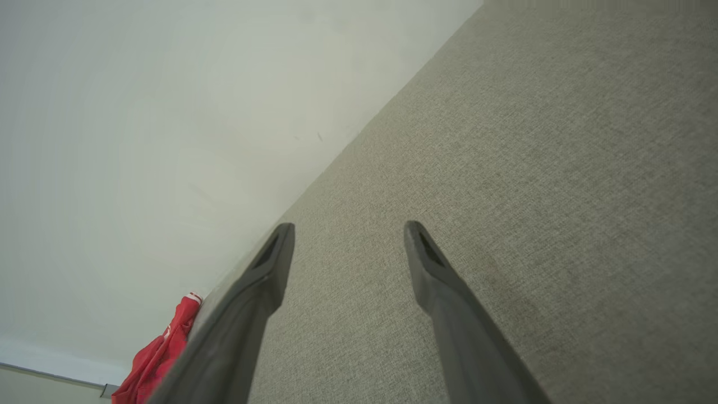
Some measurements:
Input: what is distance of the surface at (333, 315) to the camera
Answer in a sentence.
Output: Looking through the camera, the surface at (333, 315) is about 21.9 cm away.
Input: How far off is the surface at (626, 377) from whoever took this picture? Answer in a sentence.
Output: Relative to the camera, the surface at (626, 377) sits at a depth of 9.7 cm.
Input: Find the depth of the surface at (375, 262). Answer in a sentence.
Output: From where the picture was taken, the surface at (375, 262) is about 21.5 cm away.
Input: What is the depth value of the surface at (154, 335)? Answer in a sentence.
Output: The camera is separated from the surface at (154, 335) by 83.7 cm.
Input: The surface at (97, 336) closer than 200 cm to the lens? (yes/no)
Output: Yes
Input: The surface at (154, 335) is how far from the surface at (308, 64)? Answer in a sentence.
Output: A string stretched from the surface at (308, 64) to the surface at (154, 335) would measure 92.9 cm.
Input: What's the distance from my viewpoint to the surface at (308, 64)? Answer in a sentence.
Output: The z-distance from the camera to the surface at (308, 64) is 48.0 cm.
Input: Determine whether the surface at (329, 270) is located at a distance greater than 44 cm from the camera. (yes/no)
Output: No
